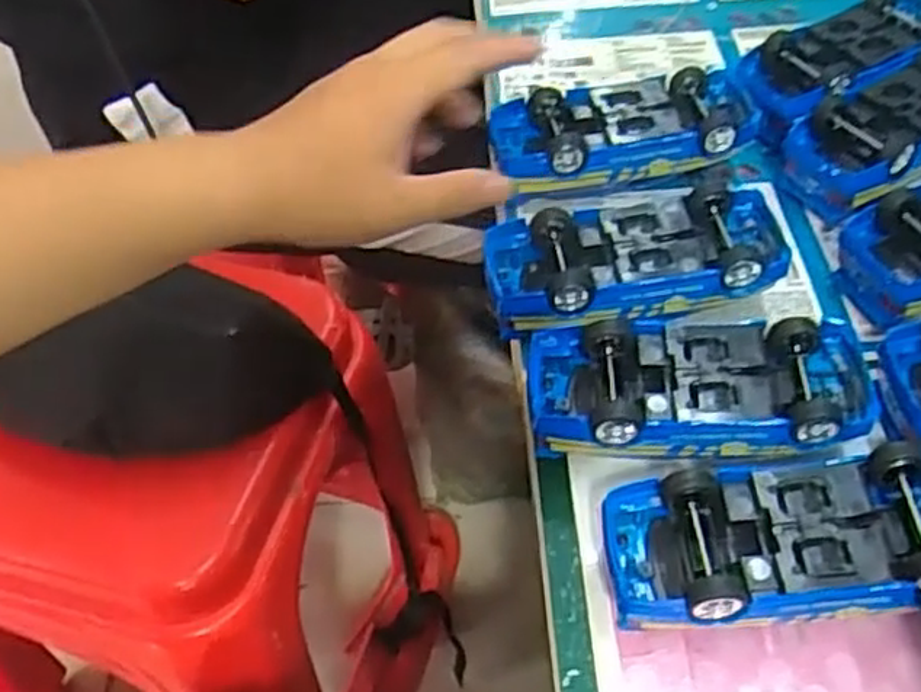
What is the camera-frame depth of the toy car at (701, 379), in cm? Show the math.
Opposite edges: (526, 390), (874, 390)
Physical size across the line of sight ~ 14.2 cm
Size in the image = 874 - 526 = 348 px
Focal length ~ 940 px
Depth = focal length * physical size / size in the image = 940 * 14.2 / 348 = 38.4 cm
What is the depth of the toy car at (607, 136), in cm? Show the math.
Opposite edges: (491, 146), (756, 111)
Physical size across the line of sight ~ 14.1 cm
Size in the image = sqrt((756 - 491)**2 + (146 - 111)**2) = 267 px
Depth = focal length * physical size / size in the image = 940 * 14.1 / 267 = 49.6 cm
